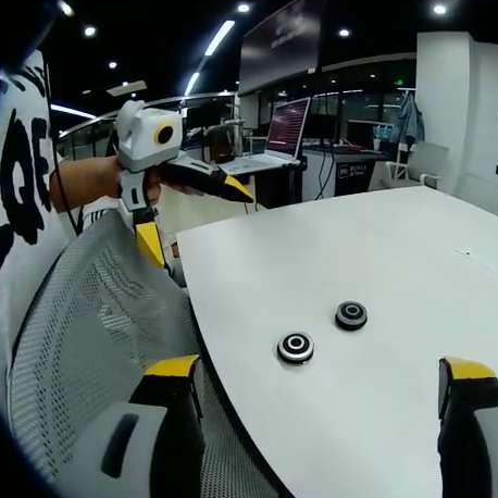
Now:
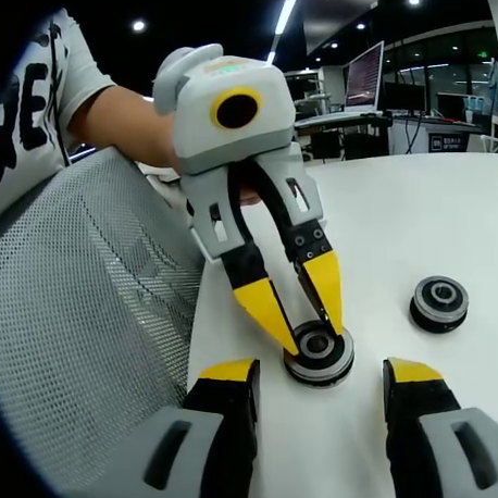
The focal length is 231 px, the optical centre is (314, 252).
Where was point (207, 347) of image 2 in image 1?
[226, 361]
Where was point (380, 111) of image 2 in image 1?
[298, 160]
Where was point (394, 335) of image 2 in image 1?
[329, 335]
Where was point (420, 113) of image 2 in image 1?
[329, 142]
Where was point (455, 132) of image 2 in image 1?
[361, 160]
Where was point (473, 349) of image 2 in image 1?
[373, 336]
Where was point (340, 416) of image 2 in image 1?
[316, 376]
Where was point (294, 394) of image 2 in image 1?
[289, 371]
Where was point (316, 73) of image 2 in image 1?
[233, 96]
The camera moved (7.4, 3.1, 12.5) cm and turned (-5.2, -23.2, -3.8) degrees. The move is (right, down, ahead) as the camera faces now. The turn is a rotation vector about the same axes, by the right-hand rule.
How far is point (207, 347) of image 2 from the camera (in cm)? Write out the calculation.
In image 1: (226, 361)
Lens distortion: too large to triangulate
Estimated depth ≈ 15.2 cm
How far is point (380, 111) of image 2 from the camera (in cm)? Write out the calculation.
In image 1: (298, 160)
Lens distortion: too large to triangulate
Estimated depth ≈ 56.2 cm
